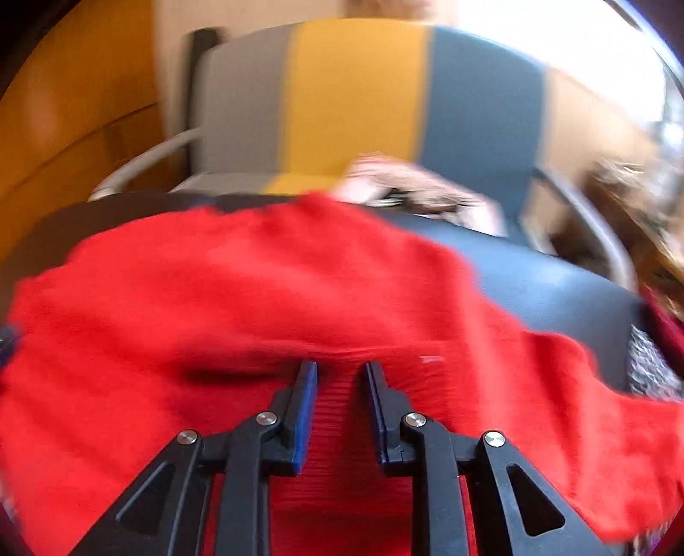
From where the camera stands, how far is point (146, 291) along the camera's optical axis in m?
0.144

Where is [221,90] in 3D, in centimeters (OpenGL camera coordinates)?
(-41.4, 71.7, -62.6)

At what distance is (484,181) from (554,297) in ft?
1.821

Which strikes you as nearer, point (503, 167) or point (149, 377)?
point (149, 377)

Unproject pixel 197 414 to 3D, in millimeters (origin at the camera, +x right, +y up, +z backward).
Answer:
(-67, -55, -101)

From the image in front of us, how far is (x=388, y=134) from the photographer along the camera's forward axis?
1.957 ft

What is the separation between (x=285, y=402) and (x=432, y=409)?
0.057 meters

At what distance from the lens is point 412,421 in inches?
2.83

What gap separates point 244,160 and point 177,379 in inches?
34.22

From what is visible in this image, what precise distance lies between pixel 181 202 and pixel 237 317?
26.7cm

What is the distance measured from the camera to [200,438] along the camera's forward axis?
0.063 meters

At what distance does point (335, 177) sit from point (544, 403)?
738 millimetres

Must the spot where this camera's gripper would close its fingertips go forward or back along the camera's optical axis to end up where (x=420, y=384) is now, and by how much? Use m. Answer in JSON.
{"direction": "back", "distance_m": 0.027}

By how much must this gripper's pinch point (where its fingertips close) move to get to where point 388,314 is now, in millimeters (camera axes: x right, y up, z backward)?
(23, 28, -1)

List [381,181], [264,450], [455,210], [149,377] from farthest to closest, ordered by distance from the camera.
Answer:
[381,181] > [455,210] > [149,377] > [264,450]

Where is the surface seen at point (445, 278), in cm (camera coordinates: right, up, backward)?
(6.1, 1.1, -14.6)

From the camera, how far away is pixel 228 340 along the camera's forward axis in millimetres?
117

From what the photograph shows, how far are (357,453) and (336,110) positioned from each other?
76.2 cm

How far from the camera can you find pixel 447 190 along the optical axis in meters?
0.513

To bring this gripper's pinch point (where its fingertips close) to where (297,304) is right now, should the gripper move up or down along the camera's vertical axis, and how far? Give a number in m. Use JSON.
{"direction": "up", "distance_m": 0.033}

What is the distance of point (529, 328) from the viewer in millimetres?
150

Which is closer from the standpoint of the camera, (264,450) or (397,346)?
(264,450)

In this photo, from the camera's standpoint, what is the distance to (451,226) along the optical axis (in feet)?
0.745

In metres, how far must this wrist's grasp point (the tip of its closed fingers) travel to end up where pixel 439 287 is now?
0.070

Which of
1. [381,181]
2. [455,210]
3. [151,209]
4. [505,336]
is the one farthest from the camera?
[381,181]

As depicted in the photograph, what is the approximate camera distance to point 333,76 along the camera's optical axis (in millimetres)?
527
